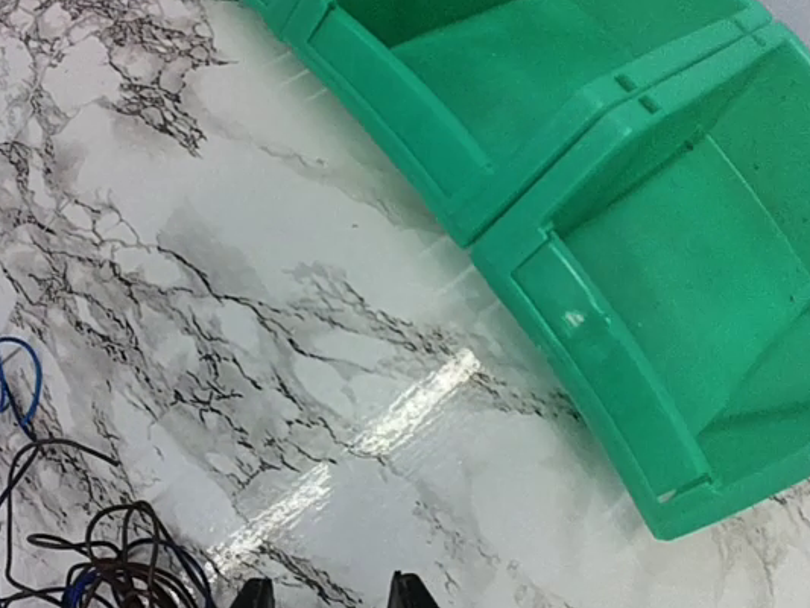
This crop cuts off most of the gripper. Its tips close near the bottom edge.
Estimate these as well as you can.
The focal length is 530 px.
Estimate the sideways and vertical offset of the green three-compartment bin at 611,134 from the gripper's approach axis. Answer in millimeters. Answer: Shift 78 millimeters right and 83 millimeters up.
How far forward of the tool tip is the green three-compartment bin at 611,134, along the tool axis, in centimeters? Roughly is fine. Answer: About 7 centimeters.
